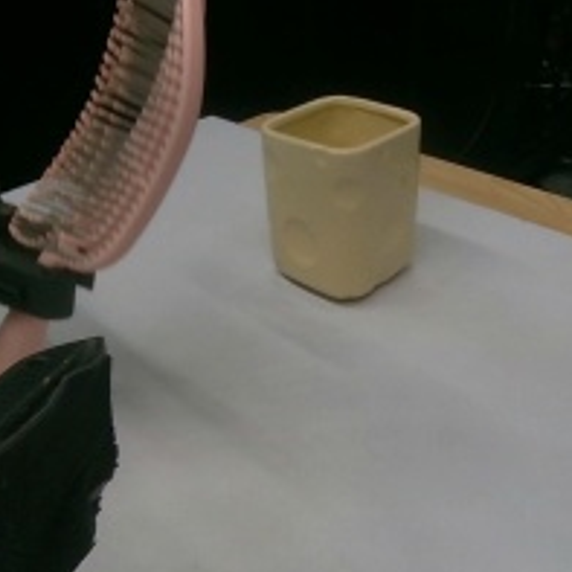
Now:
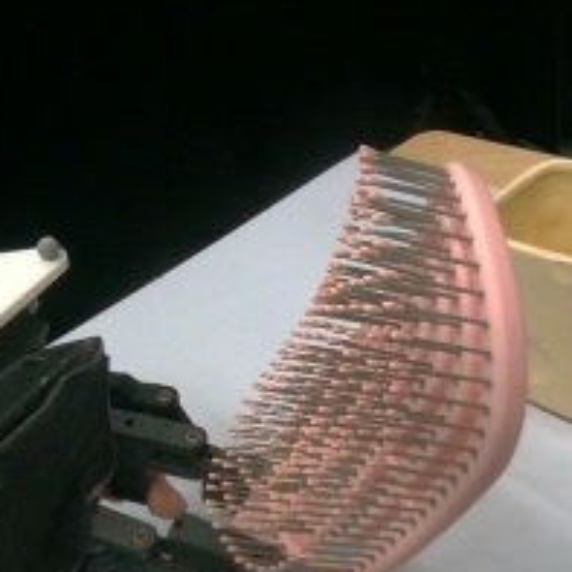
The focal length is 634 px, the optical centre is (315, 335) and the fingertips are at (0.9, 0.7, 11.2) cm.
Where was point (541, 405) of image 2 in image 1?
[311, 287]
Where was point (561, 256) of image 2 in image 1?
[319, 146]
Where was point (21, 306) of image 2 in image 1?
out of view
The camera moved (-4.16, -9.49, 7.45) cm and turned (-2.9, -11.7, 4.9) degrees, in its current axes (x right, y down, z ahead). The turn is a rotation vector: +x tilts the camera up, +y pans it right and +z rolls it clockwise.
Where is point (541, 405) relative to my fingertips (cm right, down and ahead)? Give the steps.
In image 1: (311, 287)
Lens distortion: small
Corrected for the turn = (311, 287) rotated by (2.9, 11.7, -4.9) degrees = (437, 248)
Parallax in y = 248 - 405 = -157 px
Pixels from centre = 248 - 335 = -87 px
Depth = (focal length × move down - pixels from centre × move ahead) / parallax = (634 × (-9.49) - (-87) × 7.45) / (-157) = (-6016.66 - (-648.15)) / (-157) = -5368.51 / (-157) = 34.2 cm
Right of the camera = (x - centre x) × depth / focal length = (541 - 315) × 34.2 / 634 = 12.2 cm
Down from the camera = (y - centre y) × depth / focal length = (405 - 335) × 34.2 / 634 = 3.8 cm
Offset = (right, down, depth) - fingertips = (12.2, 3.8, 34.2) - (0.9, 0.7, 11.2) = (11.3, 3.1, 23.0) cm
Between the fingers? no
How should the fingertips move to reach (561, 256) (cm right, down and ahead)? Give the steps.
In image 1: (319, 146)
Lens distortion: small
Corrected for the turn = (319, 146) rotated by (2.9, 11.7, -4.9) degrees = (433, 101)
Parallax in y = 101 - 256 = -155 px
Pixels from centre = 101 - 335 = -234 px
Depth = (focal length × move down - pixels from centre × move ahead) / parallax = (634 × (-9.49) - (-234) × 7.45) / (-155) = (-6016.66 - (-1743.3)) / (-155) = -4273.36 / (-155) = 27.6 cm
Right of the camera = (x - centre x) × depth / focal length = (561 - 315) × 27.6 / 634 = 10.7 cm
Down from the camera = (y - centre y) × depth / focal length = (256 - 335) × 27.6 / 634 = -3.4 cm
Offset = (right, down, depth) - fingertips = (10.7, -3.4, 27.6) - (0.9, 0.7, 11.2) = (9.8, -4.1, 16.4) cm
Between the fingers? no
